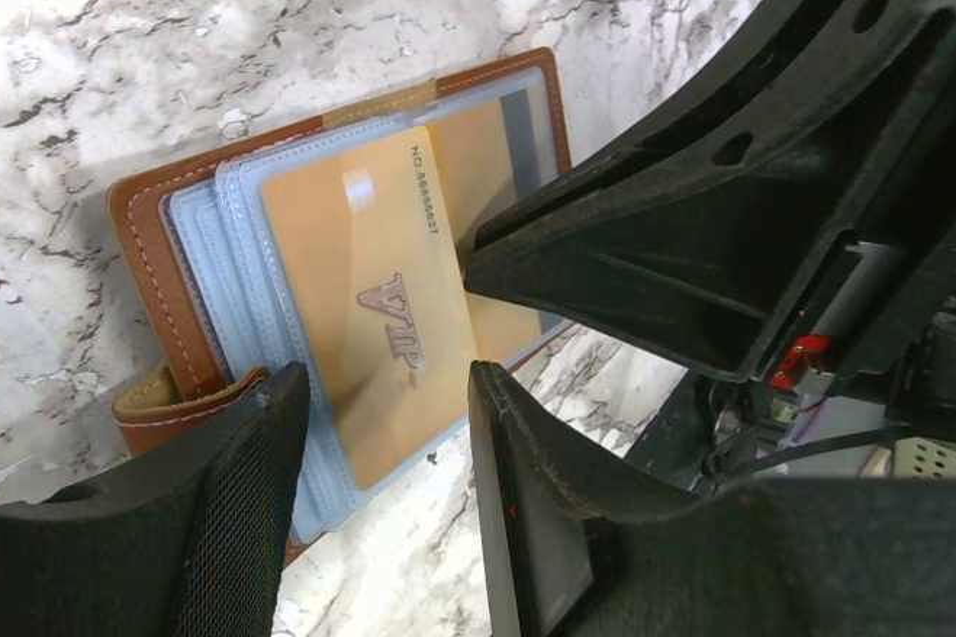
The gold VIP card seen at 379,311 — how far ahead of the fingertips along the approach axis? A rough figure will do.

about 2 cm

